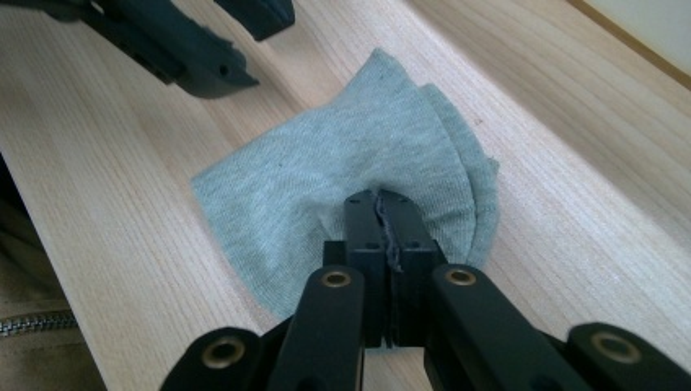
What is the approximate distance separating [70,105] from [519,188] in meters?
0.186

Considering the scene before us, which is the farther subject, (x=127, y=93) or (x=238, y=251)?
(x=127, y=93)

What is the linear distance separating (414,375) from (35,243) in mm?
204

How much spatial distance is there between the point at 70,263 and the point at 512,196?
16.3cm

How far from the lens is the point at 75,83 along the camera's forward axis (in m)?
0.157

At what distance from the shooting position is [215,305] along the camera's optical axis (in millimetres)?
122

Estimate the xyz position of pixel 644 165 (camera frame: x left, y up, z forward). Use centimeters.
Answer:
(-9.9, 1.0, 11.6)

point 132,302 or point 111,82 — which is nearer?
point 132,302

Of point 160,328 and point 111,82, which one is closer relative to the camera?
point 160,328

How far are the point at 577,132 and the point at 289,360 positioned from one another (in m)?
0.124

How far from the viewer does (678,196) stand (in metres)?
0.112

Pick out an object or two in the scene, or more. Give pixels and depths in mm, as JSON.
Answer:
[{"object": "grain", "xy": [119, 206], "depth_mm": 138}]

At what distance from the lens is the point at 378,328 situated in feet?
0.211

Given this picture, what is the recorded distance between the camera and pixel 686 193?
4.40 inches

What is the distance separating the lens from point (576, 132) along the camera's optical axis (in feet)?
0.398

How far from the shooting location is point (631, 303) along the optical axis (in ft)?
0.347

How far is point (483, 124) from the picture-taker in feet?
0.415

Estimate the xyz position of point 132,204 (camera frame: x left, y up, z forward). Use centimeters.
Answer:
(8.2, -0.4, 13.7)
